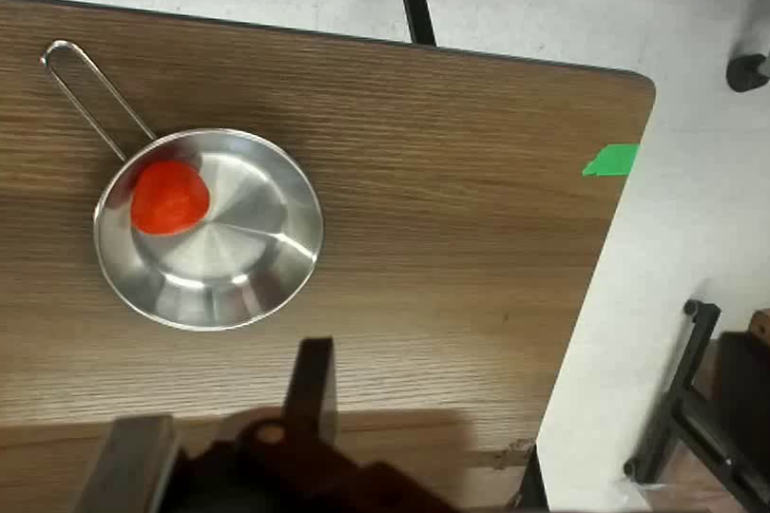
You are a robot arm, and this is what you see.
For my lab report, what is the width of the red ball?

4.3 centimeters

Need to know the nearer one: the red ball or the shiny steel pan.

The red ball

